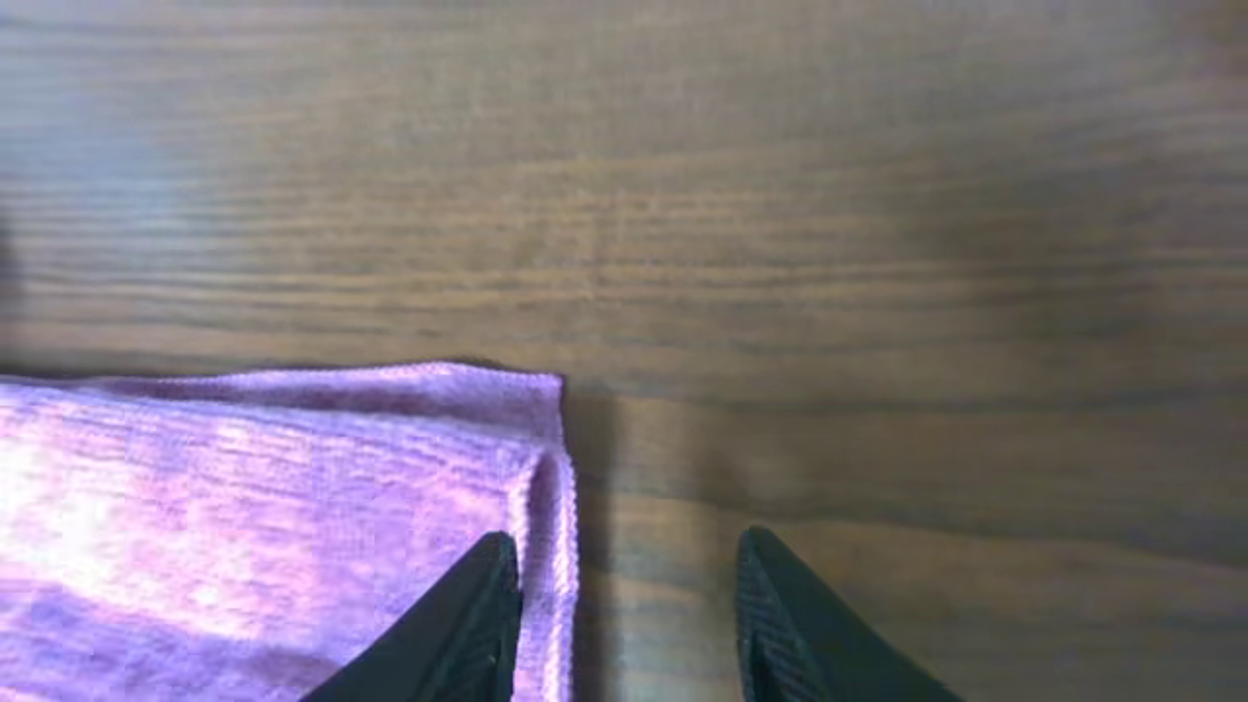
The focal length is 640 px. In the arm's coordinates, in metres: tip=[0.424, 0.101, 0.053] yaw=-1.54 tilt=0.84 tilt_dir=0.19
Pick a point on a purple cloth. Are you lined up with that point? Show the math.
Purple cloth: at (240, 509)
Going straight down, the gripper lands at: (664, 593)
Offset right in the image ~ -0.095 m
Offset up in the image ~ 0.017 m
Image right, in the arm's axes = (cos(yaw), sin(yaw)) = (cos(-1.54), sin(-1.54)) = (0.031, -1.000)
Image up, in the arm's axes = (-sin(yaw), cos(yaw)) = (1.000, 0.031)
Move = offset right * image right + offset up * image up = -0.095 * (0.031, -1.000) + 0.017 * (1.000, 0.031) = (0.014, 0.096) m
Target = tip + move = (0.424, 0.101) + (0.014, 0.096) = (0.438, 0.197) m
Length of the move = sqrt(0.014**2 + 0.096**2) = 0.097 m
Lined up (within 0.02 m)? 0.097 >= 0.02, so no
